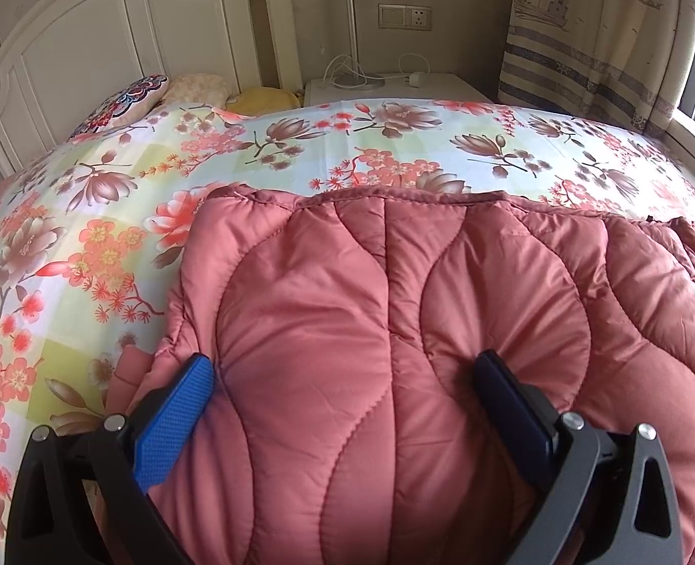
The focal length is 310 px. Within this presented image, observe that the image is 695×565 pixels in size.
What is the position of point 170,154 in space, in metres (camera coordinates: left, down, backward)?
(0.187, -0.134, -0.272)

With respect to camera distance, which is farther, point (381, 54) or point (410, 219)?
point (381, 54)

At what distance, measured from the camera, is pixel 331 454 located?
0.278ft

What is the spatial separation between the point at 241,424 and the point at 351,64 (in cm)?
107.8

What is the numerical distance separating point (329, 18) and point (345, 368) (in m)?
1.076

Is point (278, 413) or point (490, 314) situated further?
point (490, 314)

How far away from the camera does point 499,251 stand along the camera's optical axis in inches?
4.71

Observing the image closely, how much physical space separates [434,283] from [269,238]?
0.071m

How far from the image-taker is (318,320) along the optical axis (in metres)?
0.108

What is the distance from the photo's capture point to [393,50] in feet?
2.746

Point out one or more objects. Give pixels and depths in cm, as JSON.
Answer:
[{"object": "pillows", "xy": [126, 101], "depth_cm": 55.0}, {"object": "large pink quilted garment", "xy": [395, 316], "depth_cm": 11.2}, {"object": "nightstand", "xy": [395, 85], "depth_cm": 80.1}, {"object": "floral bed sheet", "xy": [91, 200], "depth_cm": 20.3}]

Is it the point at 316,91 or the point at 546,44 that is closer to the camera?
the point at 546,44

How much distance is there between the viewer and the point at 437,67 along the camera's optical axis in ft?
2.914

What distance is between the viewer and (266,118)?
33.1 cm

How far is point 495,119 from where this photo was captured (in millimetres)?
307

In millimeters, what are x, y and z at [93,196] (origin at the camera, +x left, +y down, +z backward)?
(231, -76, -207)

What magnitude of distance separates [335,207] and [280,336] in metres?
0.062

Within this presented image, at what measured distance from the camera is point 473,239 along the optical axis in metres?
0.126
